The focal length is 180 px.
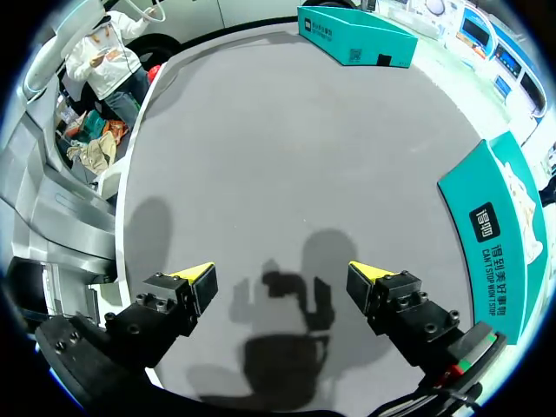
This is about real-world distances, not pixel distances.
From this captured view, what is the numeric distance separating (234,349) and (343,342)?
0.149 m

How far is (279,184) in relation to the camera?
275 mm

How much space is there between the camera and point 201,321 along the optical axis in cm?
20.6

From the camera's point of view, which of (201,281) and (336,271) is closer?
(201,281)

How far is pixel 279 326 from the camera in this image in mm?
200

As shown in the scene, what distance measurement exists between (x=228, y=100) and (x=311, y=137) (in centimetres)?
22.4

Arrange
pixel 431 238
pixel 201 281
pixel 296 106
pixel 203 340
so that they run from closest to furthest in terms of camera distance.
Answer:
pixel 201 281, pixel 203 340, pixel 431 238, pixel 296 106

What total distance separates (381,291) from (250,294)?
0.628 ft

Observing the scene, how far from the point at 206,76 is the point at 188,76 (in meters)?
0.096

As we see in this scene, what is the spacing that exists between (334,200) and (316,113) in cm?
18.3

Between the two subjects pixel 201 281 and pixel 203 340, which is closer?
pixel 201 281

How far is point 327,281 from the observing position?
217 mm

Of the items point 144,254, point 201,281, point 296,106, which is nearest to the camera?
point 201,281

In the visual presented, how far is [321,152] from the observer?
0.955 feet

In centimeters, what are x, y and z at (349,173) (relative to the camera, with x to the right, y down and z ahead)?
(10.6, -4.2, 27.3)

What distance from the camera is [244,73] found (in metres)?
0.416

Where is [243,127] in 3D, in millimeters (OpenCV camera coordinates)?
(-73, -139, 328)

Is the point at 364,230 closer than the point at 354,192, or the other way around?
the point at 364,230

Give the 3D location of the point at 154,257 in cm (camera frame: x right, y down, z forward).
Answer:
(-21.8, 9.8, 24.7)

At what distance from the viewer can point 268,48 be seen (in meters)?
0.484

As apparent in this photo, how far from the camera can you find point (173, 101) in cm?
41.0

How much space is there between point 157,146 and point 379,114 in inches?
19.55

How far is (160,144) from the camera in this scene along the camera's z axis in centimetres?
34.4
